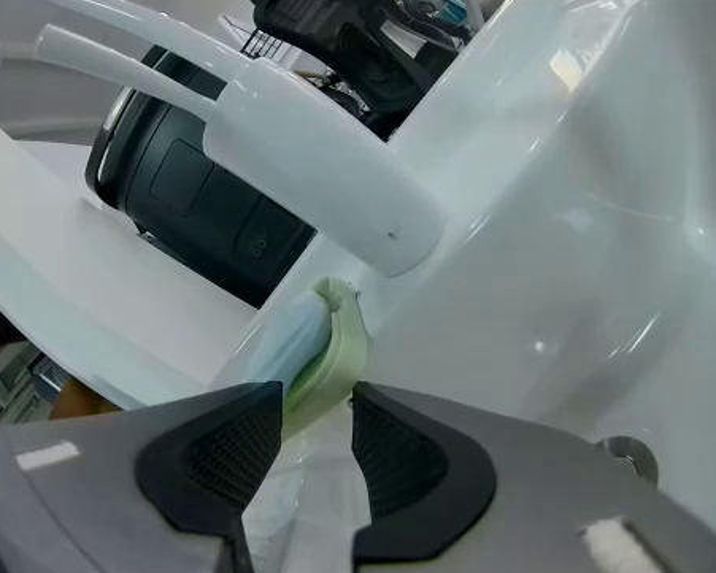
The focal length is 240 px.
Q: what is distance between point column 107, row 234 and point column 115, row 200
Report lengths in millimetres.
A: Estimated: 157 millimetres.
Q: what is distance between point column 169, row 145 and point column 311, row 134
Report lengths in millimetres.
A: Estimated: 572 millimetres.
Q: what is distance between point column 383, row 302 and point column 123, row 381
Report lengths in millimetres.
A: Estimated: 535 millimetres.
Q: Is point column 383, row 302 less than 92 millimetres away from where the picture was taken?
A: No
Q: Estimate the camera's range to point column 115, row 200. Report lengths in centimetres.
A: Its depth is about 40.6 centimetres.
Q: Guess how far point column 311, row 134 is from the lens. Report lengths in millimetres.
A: Looks like 80 millimetres.
